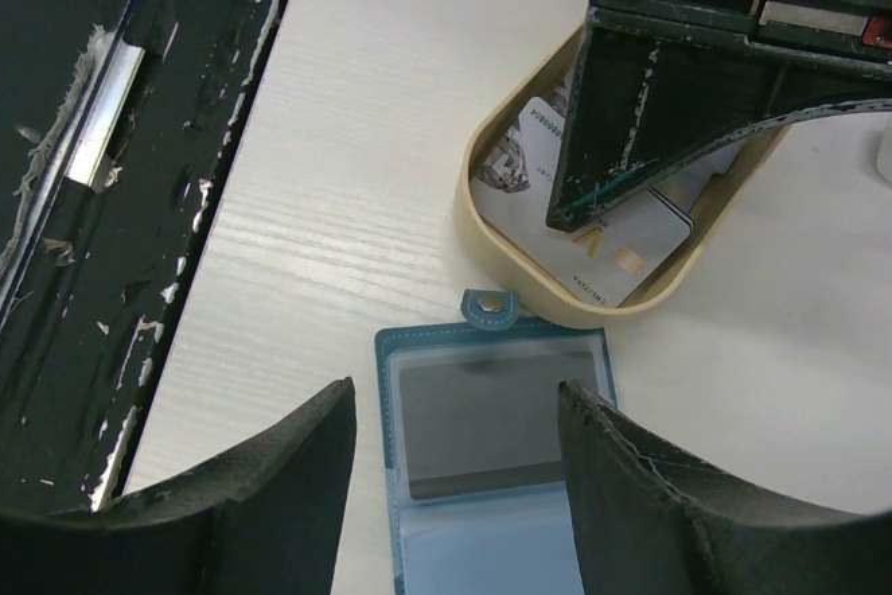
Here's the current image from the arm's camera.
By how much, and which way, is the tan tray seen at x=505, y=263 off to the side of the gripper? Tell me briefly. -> Roughly 0.8 inches right.
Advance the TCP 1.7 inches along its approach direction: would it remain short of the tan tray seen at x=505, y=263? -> yes
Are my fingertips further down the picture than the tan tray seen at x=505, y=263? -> Yes.
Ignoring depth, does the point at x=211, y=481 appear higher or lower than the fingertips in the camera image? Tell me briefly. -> In the camera image, the point at x=211, y=481 appears lower than the fingertips.
